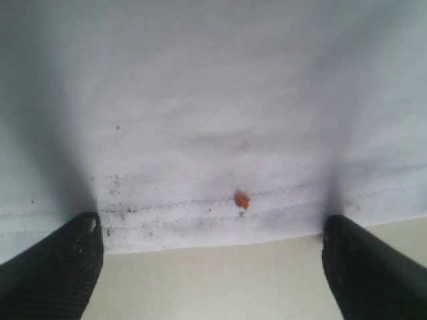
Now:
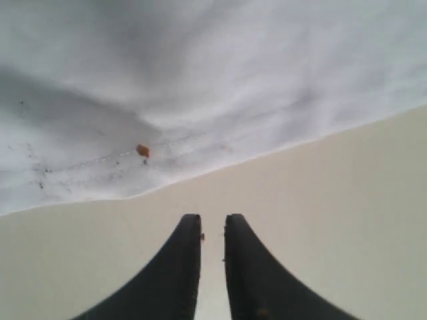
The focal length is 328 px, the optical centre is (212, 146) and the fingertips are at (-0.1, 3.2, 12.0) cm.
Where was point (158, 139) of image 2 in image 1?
[262, 187]
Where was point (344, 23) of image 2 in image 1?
out of view
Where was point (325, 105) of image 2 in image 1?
out of view
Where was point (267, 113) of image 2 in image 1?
[412, 166]
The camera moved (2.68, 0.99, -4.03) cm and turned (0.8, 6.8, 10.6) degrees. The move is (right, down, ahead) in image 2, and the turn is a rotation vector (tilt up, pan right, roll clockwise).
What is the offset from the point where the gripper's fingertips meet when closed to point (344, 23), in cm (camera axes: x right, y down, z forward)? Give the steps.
In image 1: out of view, so can't triangulate
Estimated depth ≈ 16.4 cm
Right of the camera = (x − centre x) × depth / focal length = (344 − 212) × 16.4 / 328 = 6.6 cm
Down from the camera = (y − centre y) × depth / focal length = (23 − 146) × 16.4 / 328 = -6.1 cm
Offset = (right, down, depth) − fingertips = (6.6, -6.1, 16.4) − (-0.1, 3.2, 12.0) = (6.7, -9.3, 4.4) cm
Between the fingers? no
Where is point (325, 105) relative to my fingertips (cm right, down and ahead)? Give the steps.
In image 1: out of view, so can't triangulate
Estimated depth ≈ 17.6 cm
Right of the camera = (x − centre x) × depth / focal length = (325 − 212) × 17.6 / 328 = 6.1 cm
Down from the camera = (y − centre y) × depth / focal length = (105 − 146) × 17.6 / 328 = -2.2 cm
Offset = (right, down, depth) − fingertips = (6.1, -2.2, 17.6) − (-0.1, 3.2, 12.0) = (6.2, -5.4, 5.6) cm
Between the fingers? no
